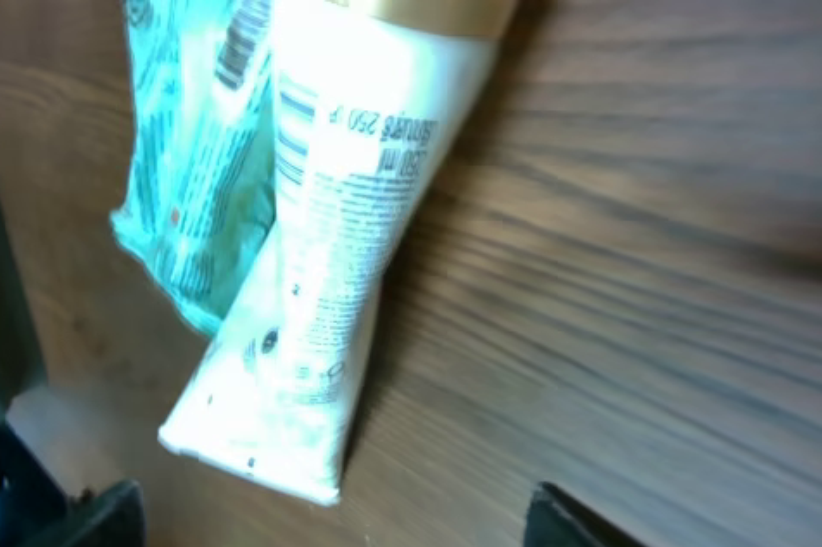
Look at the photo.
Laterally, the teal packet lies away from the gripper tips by 4.5 centimeters to the left.
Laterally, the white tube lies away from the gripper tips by 0.9 centimeters to the right.
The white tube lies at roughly 10.4 centimeters from the camera.
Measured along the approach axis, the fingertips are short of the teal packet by 10.4 centimeters.
